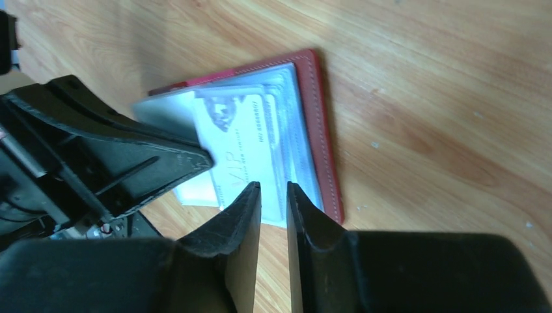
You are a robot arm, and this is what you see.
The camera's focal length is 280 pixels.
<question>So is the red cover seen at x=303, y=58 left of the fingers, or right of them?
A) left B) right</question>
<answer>B</answer>
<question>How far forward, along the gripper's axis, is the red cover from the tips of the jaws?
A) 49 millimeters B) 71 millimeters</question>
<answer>A</answer>
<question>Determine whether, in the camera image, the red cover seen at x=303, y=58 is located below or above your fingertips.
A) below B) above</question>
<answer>B</answer>
